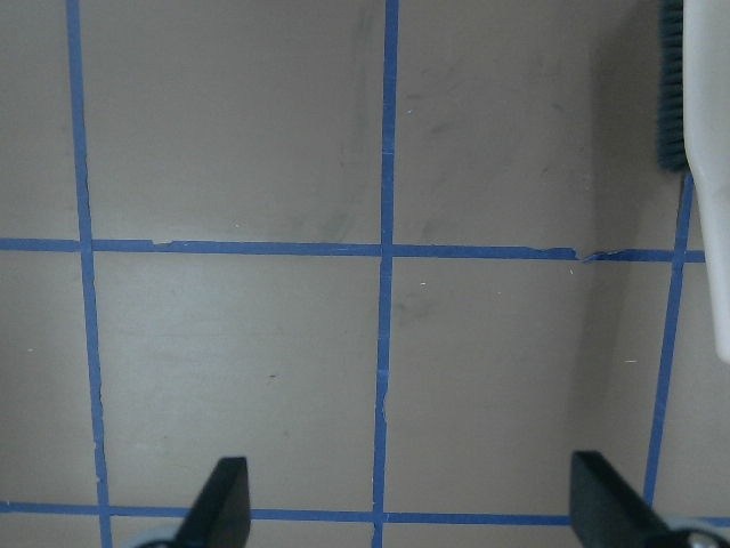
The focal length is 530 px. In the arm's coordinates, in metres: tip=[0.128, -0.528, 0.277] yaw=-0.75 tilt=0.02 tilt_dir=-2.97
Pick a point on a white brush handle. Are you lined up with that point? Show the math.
White brush handle: at (705, 40)
Going straight down, the gripper lands at: (388, 306)
Offset right in the picture ≈ 0.214 m
Offset up in the picture ≈ 0.191 m
Picture right, in the arm's axes = (cos(yaw), sin(yaw)) = (cos(-0.75), sin(-0.75)) = (0.732, -0.682)
Picture up, in the arm's axes = (-sin(yaw), cos(yaw)) = (0.682, 0.732)
Move = offset right * picture right + offset up * picture up = 0.214 * (0.732, -0.682) + 0.191 * (0.682, 0.732) = (0.287, -0.006) m
Goal = tip + move = (0.128, -0.528) + (0.287, -0.006) = (0.415, -0.534) m
Distance to move = sqrt(0.287^2 + (-0.006)^2) = 0.287 m
Lined up (within 0.02 m)? 0.287 >= 0.02, so no
